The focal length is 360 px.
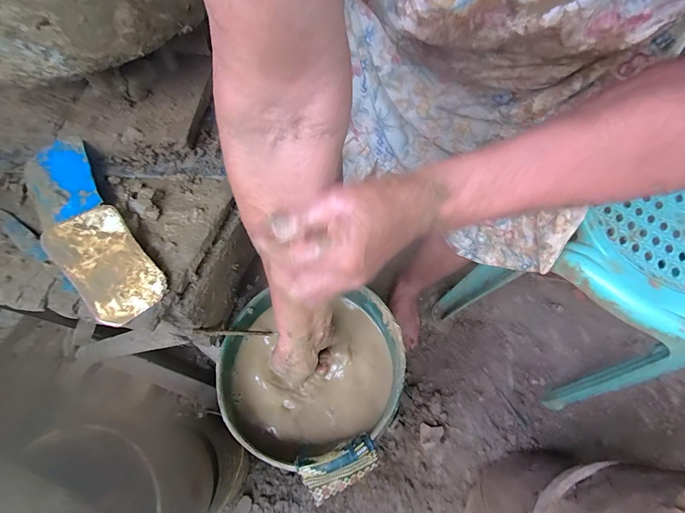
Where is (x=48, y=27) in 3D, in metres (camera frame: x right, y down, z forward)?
(-0.222, -0.173, 0.270)

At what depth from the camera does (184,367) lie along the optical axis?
2.561ft

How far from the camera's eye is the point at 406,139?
493 mm

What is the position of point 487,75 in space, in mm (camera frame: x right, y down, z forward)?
(132, -166, 329)

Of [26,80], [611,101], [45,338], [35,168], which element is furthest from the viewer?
[45,338]

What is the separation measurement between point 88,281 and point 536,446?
32.64 inches

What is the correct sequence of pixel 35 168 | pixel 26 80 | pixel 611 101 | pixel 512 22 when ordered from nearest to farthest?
1. pixel 512 22
2. pixel 611 101
3. pixel 26 80
4. pixel 35 168

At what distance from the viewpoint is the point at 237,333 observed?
39.8 cm

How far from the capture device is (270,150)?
243 millimetres

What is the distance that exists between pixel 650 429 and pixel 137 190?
3.388ft

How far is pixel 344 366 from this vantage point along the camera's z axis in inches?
16.69

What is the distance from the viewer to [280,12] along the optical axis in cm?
17.4

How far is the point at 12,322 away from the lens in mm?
807

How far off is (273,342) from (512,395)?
614 mm

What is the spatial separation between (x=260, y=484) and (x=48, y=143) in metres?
0.67

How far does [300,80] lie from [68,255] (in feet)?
0.89

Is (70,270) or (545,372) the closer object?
(70,270)

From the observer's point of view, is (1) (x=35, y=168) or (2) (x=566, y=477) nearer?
(1) (x=35, y=168)

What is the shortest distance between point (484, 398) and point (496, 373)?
62mm

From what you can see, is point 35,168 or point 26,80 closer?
point 26,80

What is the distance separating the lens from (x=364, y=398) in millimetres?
410

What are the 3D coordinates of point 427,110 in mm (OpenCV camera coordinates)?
(108, -187, 460)

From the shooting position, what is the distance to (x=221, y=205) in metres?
0.38
